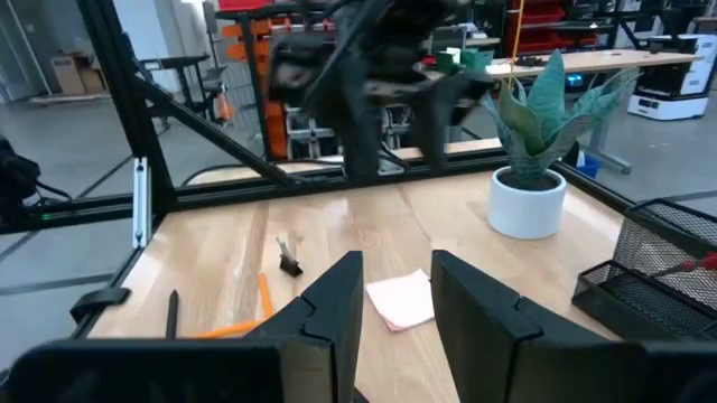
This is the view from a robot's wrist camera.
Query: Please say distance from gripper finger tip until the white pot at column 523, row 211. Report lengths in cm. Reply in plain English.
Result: My estimate: 42.7 centimetres.
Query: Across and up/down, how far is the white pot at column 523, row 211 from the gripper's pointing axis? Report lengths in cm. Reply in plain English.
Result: It's 20.7 centimetres to the right and 12.3 centimetres down in the gripper's frame.
